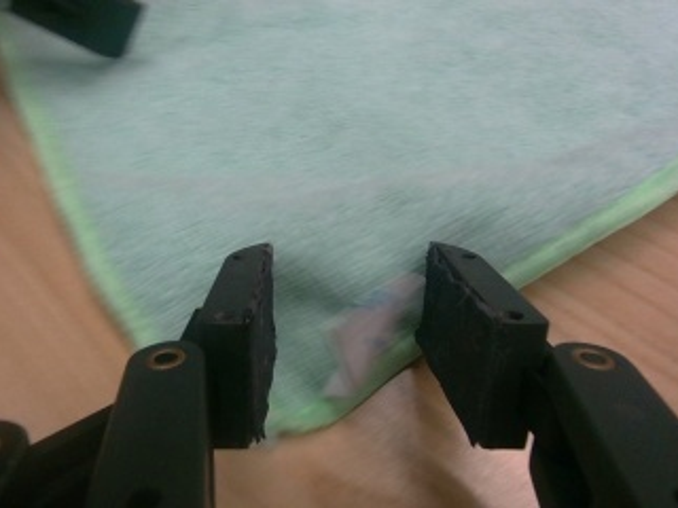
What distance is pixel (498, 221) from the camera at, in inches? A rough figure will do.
~5 in
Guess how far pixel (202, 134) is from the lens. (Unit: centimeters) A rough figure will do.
~16 cm
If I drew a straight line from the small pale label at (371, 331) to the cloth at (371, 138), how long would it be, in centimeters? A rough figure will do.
~8 cm
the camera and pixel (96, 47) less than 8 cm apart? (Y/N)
N
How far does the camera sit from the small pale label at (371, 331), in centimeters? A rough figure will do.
~10 cm
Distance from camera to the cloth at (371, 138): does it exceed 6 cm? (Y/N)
Y
